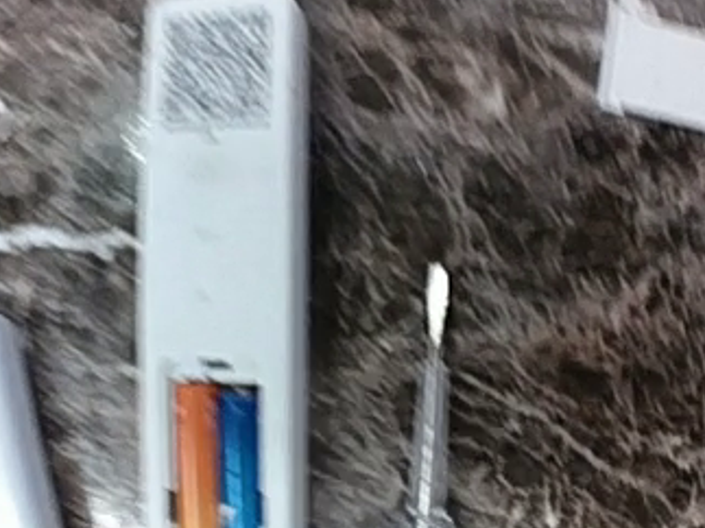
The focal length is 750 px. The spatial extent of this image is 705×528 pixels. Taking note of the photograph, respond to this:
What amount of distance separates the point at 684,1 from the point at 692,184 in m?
0.049

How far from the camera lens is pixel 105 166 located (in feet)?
0.625

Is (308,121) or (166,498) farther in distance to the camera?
(308,121)

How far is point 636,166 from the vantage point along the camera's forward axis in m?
0.173

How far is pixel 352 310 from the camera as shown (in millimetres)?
179

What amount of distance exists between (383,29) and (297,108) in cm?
3.6

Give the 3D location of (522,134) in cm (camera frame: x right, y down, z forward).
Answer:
(4.1, -3.2, 17.7)

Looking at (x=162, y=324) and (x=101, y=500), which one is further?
(x=101, y=500)

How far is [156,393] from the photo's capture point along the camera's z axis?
0.163 metres

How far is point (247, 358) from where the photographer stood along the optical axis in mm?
161

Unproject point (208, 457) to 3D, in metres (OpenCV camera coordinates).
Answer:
(-0.032, 0.043, 0.161)

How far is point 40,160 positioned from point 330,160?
0.081m

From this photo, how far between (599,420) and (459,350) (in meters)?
0.038

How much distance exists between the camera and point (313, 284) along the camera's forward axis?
0.181 m

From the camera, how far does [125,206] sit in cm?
18.9

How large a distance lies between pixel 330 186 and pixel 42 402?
0.096 m

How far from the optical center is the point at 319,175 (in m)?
0.183

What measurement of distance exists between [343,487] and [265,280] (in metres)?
0.055

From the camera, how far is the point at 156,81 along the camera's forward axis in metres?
0.168

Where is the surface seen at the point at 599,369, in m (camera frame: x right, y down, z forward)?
(0.059, 0.024, 0.171)
